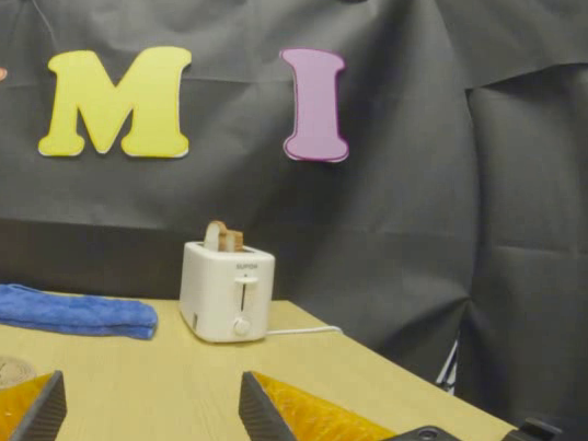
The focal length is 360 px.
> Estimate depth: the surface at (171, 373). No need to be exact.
0.40 meters
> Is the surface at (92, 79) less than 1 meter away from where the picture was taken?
yes
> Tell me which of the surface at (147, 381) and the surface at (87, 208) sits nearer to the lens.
the surface at (147, 381)
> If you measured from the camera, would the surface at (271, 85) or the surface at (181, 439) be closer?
the surface at (181, 439)
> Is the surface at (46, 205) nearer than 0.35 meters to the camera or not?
no
